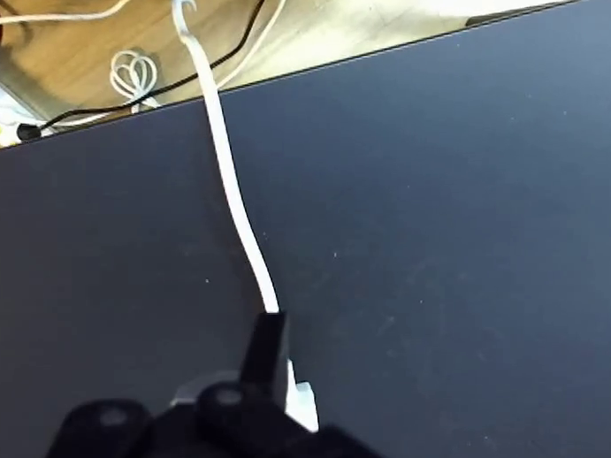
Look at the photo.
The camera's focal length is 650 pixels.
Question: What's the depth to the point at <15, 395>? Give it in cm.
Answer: 49.5

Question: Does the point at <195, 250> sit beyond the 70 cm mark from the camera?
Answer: Nope

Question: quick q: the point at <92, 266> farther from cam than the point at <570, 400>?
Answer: Nope

